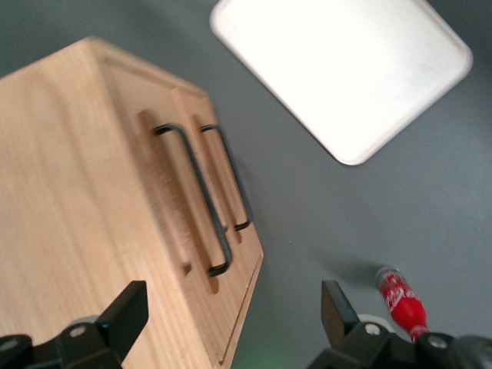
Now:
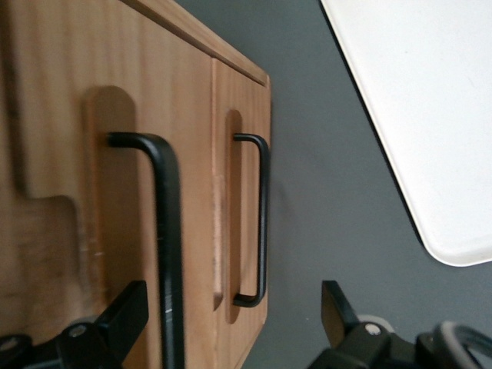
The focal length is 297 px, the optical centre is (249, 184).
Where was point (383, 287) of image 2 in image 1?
[326, 196]
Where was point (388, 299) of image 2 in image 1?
[332, 203]
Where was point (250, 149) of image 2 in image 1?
[212, 135]
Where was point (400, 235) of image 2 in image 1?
[322, 159]
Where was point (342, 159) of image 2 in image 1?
[270, 126]
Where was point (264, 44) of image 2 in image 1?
[194, 71]
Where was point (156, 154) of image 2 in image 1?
[178, 128]
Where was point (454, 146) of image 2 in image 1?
[330, 94]
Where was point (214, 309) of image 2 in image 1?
[225, 230]
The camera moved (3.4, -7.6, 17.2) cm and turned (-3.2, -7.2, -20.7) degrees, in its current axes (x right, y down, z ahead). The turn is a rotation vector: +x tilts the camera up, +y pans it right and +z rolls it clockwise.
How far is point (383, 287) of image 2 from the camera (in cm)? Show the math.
Same point in image 1: (326, 196)
Lens distortion: small
With the camera's turn undone = (326, 196) rotated by (3.2, 7.2, 20.7) degrees = (360, 214)
Shift in y = 214 − 287 = -73 px
Pixels from centre = 214 − 184 = 30 px
Depth = (focal length × move down − pixels from centre × move ahead) ÷ shift = (297 × (-7.6) − 30 × 17.2) ÷ (-73) = (-2257.2 − 516) ÷ (-73) = -2773.2 ÷ (-73) = 38.0 cm
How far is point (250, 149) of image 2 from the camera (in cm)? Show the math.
Same point in image 1: (212, 135)
Lens distortion: small
With the camera's turn undone = (212, 135) rotated by (3.2, 7.2, 20.7) degrees = (271, 115)
Shift in y = 115 − 149 = -34 px
Pixels from centre = 115 − 184 = -69 px
Depth = (focal length × move down − pixels from centre × move ahead) ÷ shift = (297 × (-7.6) − (-69) × 17.2) ÷ (-34) = (-2257.2 − (-1186.8)) ÷ (-34) = -1070.4 ÷ (-34) = 31.5 cm
